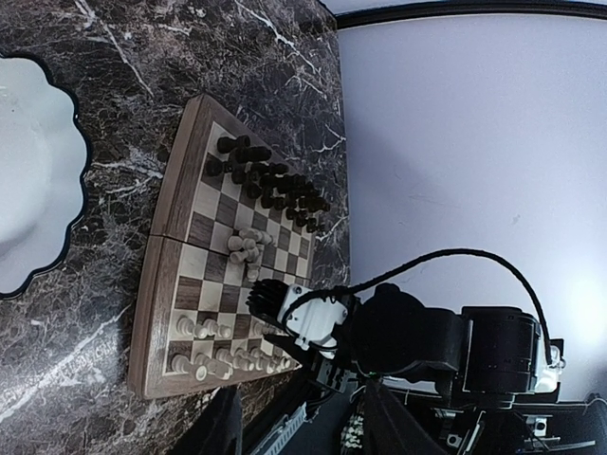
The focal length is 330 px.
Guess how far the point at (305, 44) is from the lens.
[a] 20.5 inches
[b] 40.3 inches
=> a
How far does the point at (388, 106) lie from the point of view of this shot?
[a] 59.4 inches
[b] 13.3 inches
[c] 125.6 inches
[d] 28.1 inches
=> d
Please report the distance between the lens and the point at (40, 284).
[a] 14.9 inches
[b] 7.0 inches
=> b
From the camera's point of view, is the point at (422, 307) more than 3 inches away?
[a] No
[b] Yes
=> b
